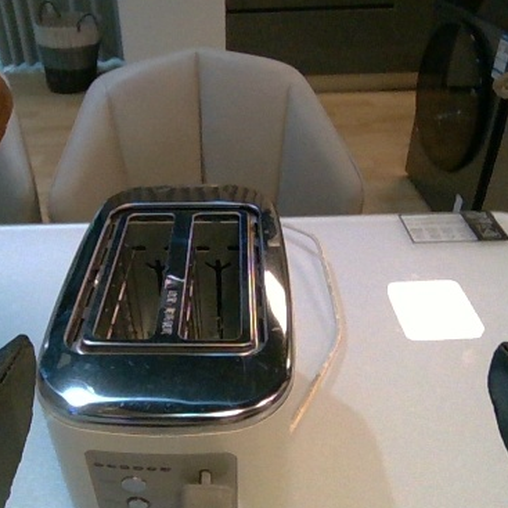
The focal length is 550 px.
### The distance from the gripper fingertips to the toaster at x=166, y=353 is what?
About 22.3 cm straight-line.

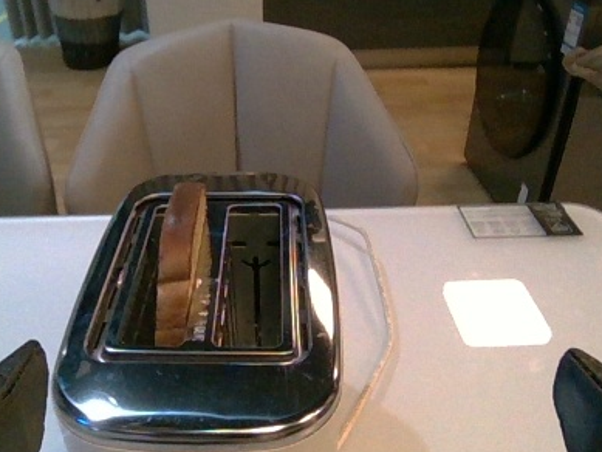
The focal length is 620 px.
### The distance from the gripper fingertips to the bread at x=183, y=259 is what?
About 24.9 cm straight-line.

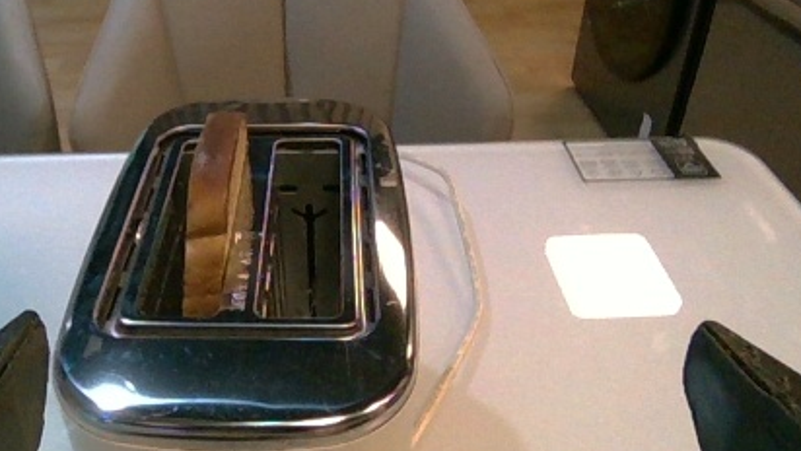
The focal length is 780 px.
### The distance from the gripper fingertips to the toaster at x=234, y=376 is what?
About 20.8 cm straight-line.

